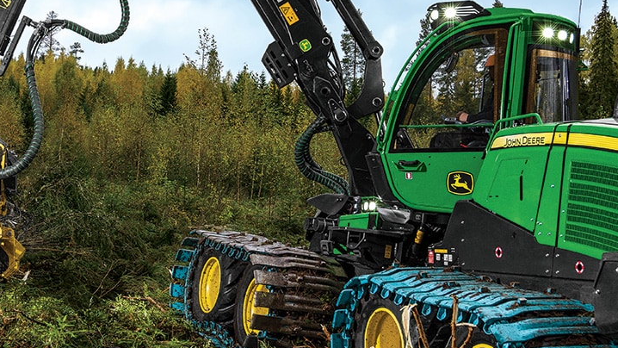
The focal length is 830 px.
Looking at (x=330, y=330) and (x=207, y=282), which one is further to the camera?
(x=207, y=282)

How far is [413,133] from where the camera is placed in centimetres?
683

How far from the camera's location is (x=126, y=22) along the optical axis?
30.8 ft

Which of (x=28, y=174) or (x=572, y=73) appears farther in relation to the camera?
(x=28, y=174)

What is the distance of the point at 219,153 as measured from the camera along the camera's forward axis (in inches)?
725

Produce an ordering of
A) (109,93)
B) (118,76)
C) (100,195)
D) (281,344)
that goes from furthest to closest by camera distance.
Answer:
1. (118,76)
2. (109,93)
3. (100,195)
4. (281,344)

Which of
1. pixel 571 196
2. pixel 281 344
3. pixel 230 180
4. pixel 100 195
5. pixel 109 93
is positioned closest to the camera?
pixel 571 196

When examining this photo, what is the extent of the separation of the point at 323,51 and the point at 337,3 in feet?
1.54

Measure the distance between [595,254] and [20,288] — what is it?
6.06 metres

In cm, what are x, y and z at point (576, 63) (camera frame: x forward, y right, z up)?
(615, 202, 84)

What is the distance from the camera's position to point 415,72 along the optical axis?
676 cm

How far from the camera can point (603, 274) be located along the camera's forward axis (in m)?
3.94

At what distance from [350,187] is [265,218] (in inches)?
301

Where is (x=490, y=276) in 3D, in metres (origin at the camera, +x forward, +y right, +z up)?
(5.44, 1.21, -0.68)

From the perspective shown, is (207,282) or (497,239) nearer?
(497,239)

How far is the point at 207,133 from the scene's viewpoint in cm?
1853

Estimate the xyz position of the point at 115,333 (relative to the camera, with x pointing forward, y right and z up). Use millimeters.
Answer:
(7473, -1721, -1428)

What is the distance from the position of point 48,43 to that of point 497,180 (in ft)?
20.4

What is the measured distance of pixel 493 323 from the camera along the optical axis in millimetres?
4316

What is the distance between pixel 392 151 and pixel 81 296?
403 cm

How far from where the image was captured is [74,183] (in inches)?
483

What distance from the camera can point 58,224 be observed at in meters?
11.1

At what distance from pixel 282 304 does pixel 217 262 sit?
1700 millimetres
